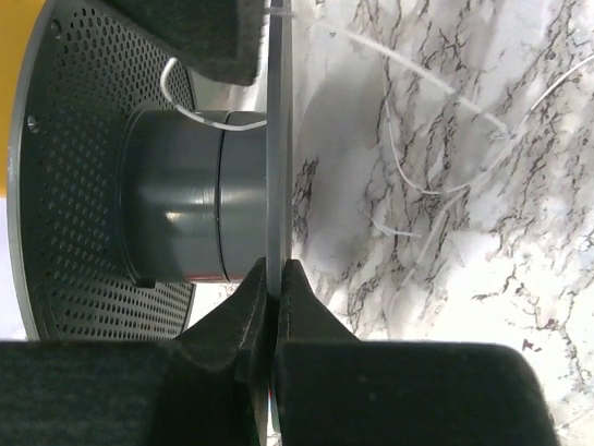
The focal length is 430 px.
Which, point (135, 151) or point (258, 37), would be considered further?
point (135, 151)

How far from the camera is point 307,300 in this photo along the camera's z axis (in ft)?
0.34

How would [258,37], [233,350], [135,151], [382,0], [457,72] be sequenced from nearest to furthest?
[233,350] → [258,37] → [135,151] → [457,72] → [382,0]

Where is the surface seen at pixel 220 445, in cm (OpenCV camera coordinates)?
(-1.0, 3.0, 5.7)

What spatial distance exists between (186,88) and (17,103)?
0.13 metres

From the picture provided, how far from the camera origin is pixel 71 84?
0.13 meters

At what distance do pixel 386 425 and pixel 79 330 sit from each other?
0.13 meters

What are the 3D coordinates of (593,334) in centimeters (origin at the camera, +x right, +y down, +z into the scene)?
(14.8, 5.5, 21.1)

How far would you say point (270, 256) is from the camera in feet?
0.36

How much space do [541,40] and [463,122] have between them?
2.07 inches

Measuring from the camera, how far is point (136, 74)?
0.17m

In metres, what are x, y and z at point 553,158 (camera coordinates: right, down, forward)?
(0.128, -0.032, 0.211)

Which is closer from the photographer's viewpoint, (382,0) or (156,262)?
(156,262)

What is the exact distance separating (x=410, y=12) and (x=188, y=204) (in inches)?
6.98

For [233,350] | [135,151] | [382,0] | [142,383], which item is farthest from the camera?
[382,0]

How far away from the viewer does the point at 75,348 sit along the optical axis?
0.03 metres

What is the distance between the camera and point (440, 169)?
0.805 feet

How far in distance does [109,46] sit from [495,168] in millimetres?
193

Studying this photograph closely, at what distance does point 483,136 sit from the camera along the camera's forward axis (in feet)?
0.75

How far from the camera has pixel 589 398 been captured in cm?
21.6

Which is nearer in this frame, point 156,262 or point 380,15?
point 156,262

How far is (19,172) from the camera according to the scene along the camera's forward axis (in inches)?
4.13

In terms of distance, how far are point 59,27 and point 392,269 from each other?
0.22 meters
